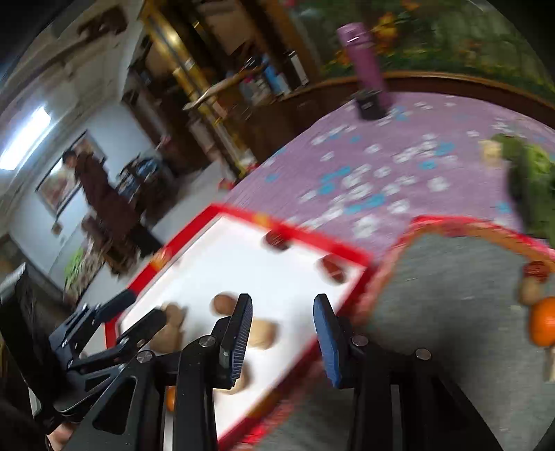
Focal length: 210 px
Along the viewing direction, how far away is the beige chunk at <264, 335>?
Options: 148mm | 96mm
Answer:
148mm
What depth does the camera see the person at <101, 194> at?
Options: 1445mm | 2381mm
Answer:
1445mm
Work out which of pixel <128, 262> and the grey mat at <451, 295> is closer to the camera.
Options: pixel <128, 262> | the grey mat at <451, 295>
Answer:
the grey mat at <451, 295>
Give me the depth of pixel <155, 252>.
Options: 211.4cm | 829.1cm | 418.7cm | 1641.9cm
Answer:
211.4cm
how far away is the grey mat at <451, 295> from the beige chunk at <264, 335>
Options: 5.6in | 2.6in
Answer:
5.6in
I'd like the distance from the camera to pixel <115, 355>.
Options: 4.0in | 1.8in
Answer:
4.0in
